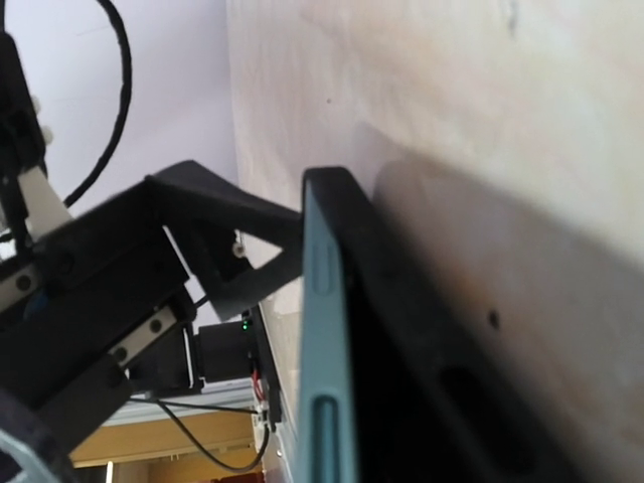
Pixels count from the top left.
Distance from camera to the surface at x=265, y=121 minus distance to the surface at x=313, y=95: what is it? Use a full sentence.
The extra depth of the surface at x=265, y=121 over the surface at x=313, y=95 is 0.141 metres.
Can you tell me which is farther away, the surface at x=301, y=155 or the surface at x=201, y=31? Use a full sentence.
When the surface at x=301, y=155 and the surface at x=201, y=31 are compared by camera distance, the farther is the surface at x=201, y=31.
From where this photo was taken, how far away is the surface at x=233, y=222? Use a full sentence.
The camera's distance to the surface at x=233, y=222 comes out to 0.175 metres.
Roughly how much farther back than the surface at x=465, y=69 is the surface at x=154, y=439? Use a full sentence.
The surface at x=154, y=439 is more remote from the camera than the surface at x=465, y=69 by 1.538 metres.
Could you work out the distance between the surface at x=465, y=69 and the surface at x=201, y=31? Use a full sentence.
From the surface at x=465, y=69 to the surface at x=201, y=31 it is 0.599 metres.
